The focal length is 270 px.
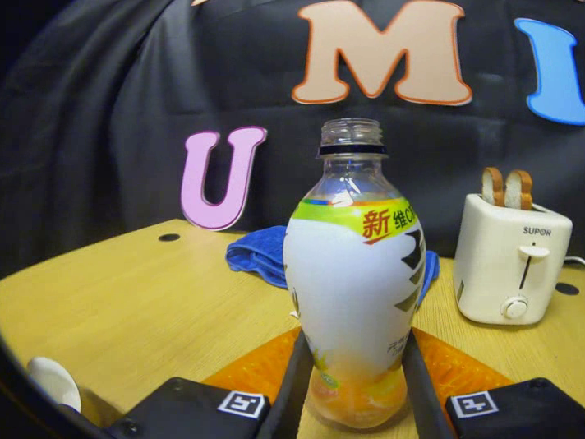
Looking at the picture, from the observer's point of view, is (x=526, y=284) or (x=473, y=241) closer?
(x=526, y=284)

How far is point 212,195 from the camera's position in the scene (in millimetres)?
729

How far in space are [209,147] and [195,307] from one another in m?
0.495

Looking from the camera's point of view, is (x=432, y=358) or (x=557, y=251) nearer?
(x=432, y=358)

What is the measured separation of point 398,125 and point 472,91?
7.44 inches

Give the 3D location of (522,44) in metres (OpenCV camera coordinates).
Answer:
(0.459, -0.455, 0.278)

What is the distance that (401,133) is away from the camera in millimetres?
488

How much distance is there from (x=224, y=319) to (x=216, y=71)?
691 mm

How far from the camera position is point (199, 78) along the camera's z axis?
635 mm

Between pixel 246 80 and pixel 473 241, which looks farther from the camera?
pixel 246 80

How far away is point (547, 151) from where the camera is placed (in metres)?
0.330

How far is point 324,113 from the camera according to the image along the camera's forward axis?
0.544 m

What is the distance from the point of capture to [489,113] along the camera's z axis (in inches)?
15.05

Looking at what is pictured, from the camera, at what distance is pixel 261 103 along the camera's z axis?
1.945 feet

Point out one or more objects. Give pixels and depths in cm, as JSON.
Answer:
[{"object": "wooden counter", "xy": [147, 301], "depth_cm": 37.3}, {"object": "bottle", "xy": [354, 284], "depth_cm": 8.6}]

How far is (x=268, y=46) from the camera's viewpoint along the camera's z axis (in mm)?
542

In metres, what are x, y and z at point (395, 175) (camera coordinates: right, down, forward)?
(0.216, -0.108, 0.519)

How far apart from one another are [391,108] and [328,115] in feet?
0.464
